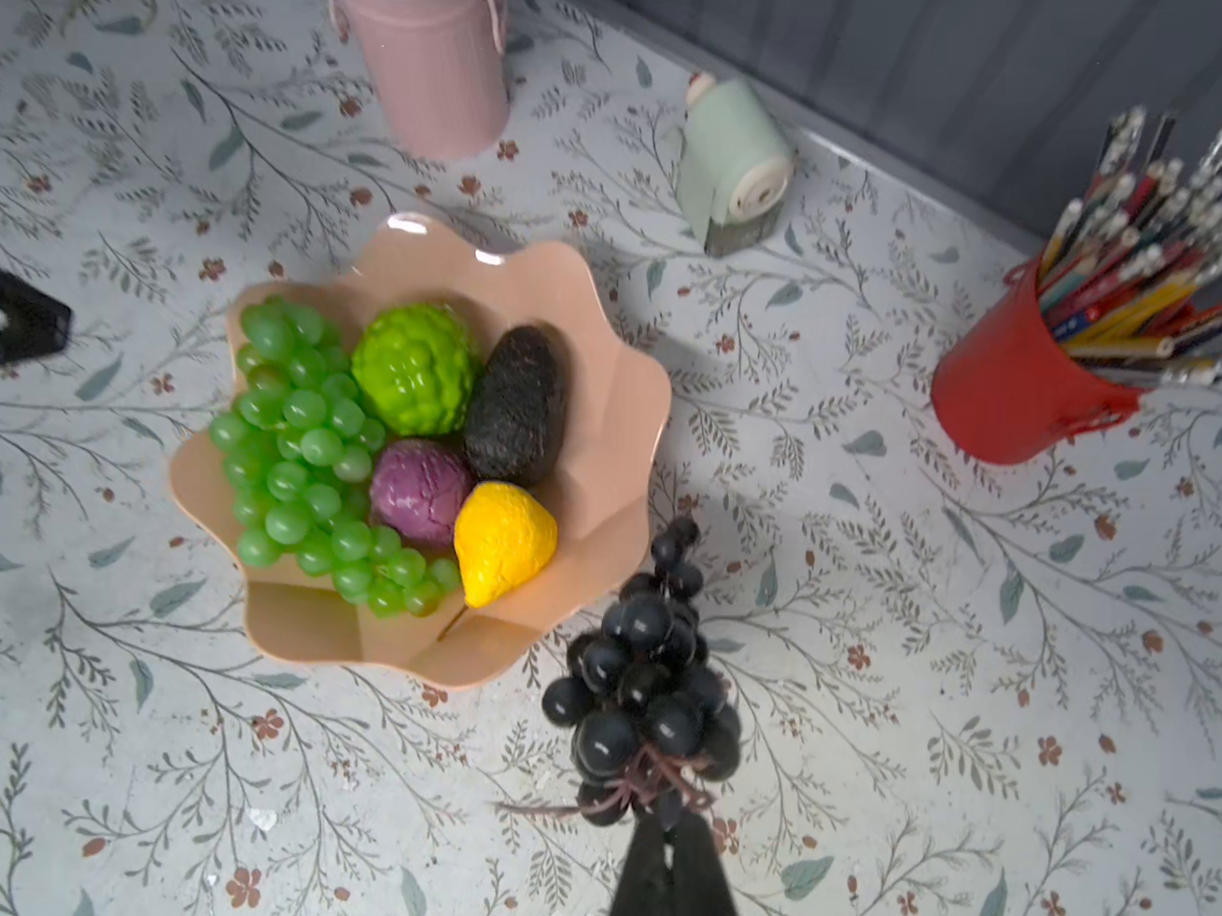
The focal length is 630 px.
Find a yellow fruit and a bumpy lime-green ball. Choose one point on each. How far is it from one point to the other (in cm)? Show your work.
Yellow fruit: at (505, 532), depth ~ 32.3 cm
Bumpy lime-green ball: at (418, 364), depth ~ 32.8 cm
Offset across the image ~ 9.4 cm
Depth offset = 32.8 - 32.3 = 0.5 cm
Distance = sqrt(offset across the image**2 + depth offset**2) = sqrt(9.4**2 + 0.5**2) = 9.4 cm
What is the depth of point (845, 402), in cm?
43.8
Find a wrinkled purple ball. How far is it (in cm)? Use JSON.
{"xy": [418, 481], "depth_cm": 32.8}
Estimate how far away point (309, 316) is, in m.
0.32
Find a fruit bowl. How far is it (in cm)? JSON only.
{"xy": [461, 644], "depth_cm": 32.5}
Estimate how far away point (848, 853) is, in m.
0.36
